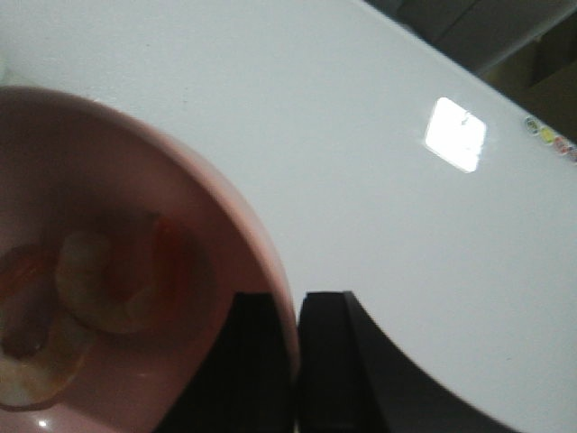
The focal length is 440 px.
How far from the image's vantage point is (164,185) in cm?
15.6

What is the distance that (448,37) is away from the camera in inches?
39.54

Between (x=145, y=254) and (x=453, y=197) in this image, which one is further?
(x=453, y=197)

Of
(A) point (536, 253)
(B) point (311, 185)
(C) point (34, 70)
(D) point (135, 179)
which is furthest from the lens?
(A) point (536, 253)

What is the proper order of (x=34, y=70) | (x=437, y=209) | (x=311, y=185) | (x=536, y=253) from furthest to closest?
(x=536, y=253) > (x=437, y=209) > (x=311, y=185) > (x=34, y=70)

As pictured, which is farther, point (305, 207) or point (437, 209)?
point (437, 209)

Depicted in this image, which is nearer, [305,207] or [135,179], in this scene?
[135,179]

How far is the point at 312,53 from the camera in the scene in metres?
0.530

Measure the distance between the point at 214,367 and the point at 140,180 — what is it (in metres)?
0.090

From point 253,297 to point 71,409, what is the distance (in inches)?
4.11

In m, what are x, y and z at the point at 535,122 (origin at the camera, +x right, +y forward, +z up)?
(0.369, 0.663, 0.124)

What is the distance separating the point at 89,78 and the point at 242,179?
0.548ft

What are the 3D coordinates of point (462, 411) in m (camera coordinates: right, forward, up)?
(0.026, 0.067, -0.031)

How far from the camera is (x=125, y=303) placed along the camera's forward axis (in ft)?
0.543

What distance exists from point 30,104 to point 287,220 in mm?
327

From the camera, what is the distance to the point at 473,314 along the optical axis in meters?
0.509

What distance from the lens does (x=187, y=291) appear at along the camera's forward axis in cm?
16.4

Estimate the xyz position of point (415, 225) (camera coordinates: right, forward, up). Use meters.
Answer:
(0.150, 0.515, -0.022)

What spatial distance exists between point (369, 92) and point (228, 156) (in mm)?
211

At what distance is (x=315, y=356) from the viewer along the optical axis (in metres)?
0.088

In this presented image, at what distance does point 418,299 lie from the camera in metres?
0.485

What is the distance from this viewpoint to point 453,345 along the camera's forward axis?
48.5 centimetres

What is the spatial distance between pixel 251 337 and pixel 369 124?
18.57 inches
